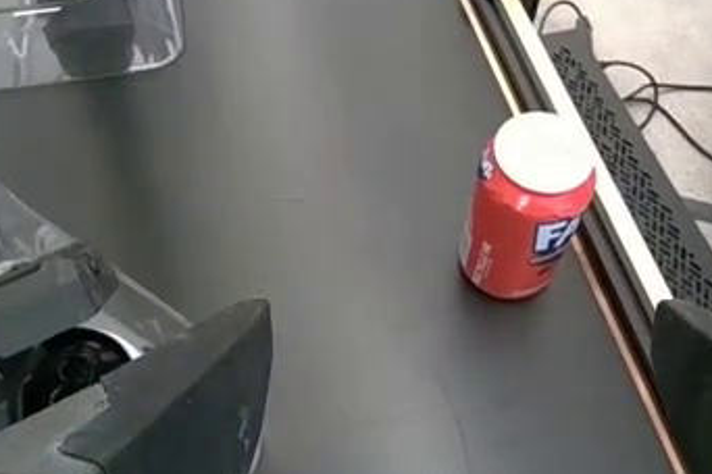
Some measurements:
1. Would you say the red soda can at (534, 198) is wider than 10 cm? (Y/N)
N
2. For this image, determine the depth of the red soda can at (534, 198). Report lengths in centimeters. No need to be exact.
36
